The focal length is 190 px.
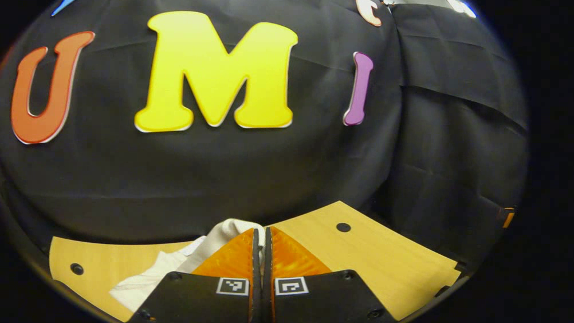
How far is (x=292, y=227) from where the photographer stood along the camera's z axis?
547 mm

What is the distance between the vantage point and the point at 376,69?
0.56m

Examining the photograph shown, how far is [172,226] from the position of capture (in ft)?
1.18

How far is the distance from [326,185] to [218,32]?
0.60 m

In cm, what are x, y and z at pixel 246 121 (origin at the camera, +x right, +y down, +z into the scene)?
(-8.5, -9.6, 36.7)

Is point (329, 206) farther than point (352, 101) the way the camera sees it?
Yes

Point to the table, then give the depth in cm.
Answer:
[386, 262], 40.5 cm

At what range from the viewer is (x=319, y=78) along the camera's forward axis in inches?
17.42

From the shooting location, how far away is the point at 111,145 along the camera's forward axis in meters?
0.23

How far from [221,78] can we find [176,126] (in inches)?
5.37

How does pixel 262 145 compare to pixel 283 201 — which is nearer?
pixel 262 145

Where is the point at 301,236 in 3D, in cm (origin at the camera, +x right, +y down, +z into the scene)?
(5.0, 25.7, 51.3)

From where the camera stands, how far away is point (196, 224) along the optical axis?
397mm

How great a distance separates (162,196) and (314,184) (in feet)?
1.46

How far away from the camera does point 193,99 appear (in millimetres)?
292

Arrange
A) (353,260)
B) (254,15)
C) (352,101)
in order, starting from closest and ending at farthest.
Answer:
(254,15) → (353,260) → (352,101)

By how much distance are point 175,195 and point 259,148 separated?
22.8 centimetres

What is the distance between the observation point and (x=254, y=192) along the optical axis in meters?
0.46
